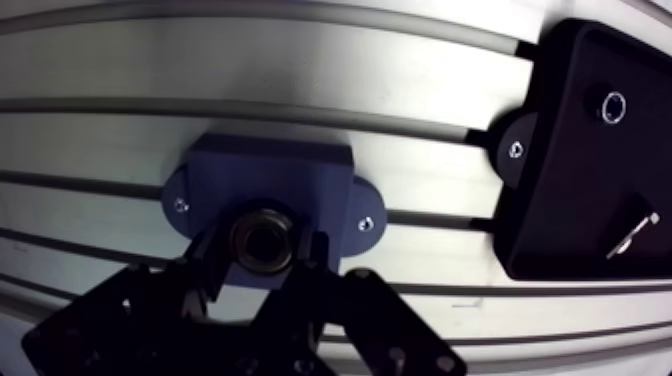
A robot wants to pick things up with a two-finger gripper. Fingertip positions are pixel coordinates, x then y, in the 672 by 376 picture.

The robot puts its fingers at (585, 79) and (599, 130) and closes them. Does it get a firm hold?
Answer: Yes

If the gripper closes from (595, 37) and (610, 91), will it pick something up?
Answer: No

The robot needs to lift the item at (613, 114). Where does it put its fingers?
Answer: [[586, 136], [611, 65]]

